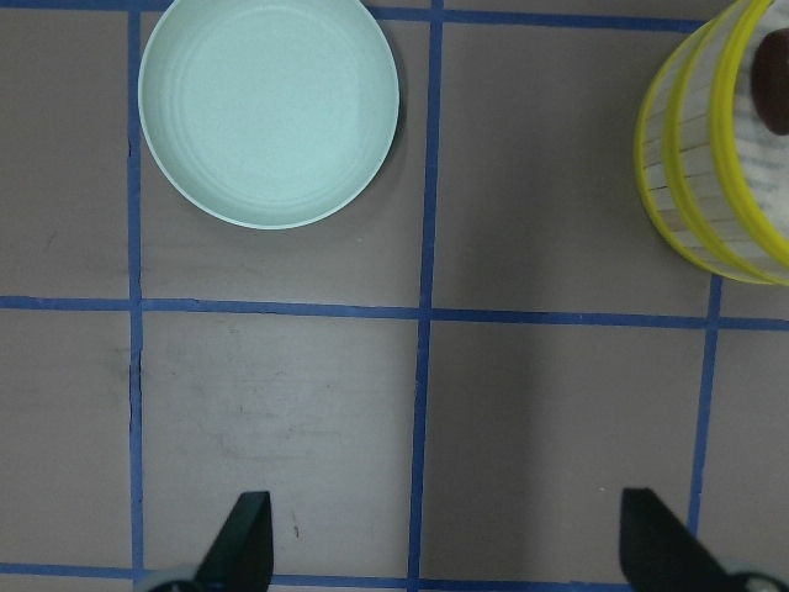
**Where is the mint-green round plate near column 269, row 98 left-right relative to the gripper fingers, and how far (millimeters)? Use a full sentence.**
The left/right displacement of the mint-green round plate near column 269, row 98 relative to the tool tip is 115 mm to the left.

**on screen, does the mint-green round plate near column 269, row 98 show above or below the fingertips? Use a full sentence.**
The mint-green round plate near column 269, row 98 appears above the fingertips in the picture.

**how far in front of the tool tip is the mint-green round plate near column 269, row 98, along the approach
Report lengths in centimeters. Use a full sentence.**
Looking down the gripper's axis, the fingertips are behind the mint-green round plate near column 269, row 98 by 31.6 cm.

